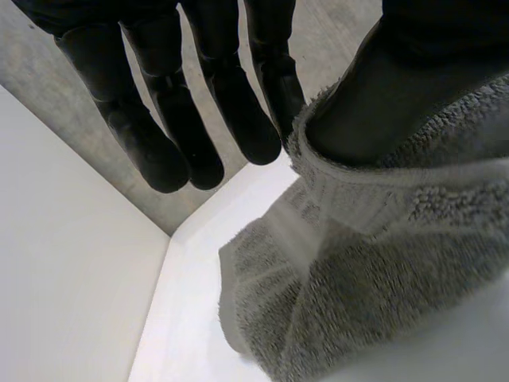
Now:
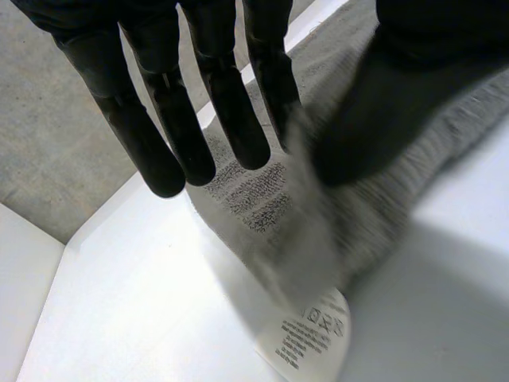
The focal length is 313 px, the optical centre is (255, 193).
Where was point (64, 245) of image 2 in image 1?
[169, 237]
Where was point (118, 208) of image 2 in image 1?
[219, 209]
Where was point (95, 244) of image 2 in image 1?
[197, 243]
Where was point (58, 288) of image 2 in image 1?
[165, 280]
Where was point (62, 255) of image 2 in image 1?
[168, 246]
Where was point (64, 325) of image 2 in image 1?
[172, 321]
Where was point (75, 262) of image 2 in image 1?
[180, 257]
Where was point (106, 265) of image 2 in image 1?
[210, 269]
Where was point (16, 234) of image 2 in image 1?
[133, 224]
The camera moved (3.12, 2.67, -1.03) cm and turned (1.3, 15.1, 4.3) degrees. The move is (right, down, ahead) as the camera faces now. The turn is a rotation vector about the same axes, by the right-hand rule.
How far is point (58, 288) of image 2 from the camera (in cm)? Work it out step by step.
In image 1: (165, 280)
Lens distortion: small
With the camera's turn undone = (165, 280) rotated by (-1.3, -15.1, -4.3) degrees = (73, 309)
Disparity in y = 309 - 288 = 21 px
Pixels from centre = 309 - 193 = 116 px
Depth = (focal length · move down - pixels from centre · move ahead) / disparity = (313 · 2.67 - 116 · (-1.03)) / 21 = (835.71 - (-119.48)) / 21 = 955.19 / 21 = 45.5 cm
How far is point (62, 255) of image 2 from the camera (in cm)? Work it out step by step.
In image 1: (168, 246)
Lens distortion: small
With the camera's turn undone = (168, 246) rotated by (-1.3, -15.1, -4.3) degrees = (74, 271)
Disparity in y = 271 - 255 = 16 px
Pixels from centre = 271 - 193 = 78 px
Depth = (focal length · move down - pixels from centre · move ahead) / disparity = (313 · 2.67 - 78 · (-1.03)) / 16 = (835.71 - (-80.34)) / 16 = 916.05 / 16 = 57.3 cm
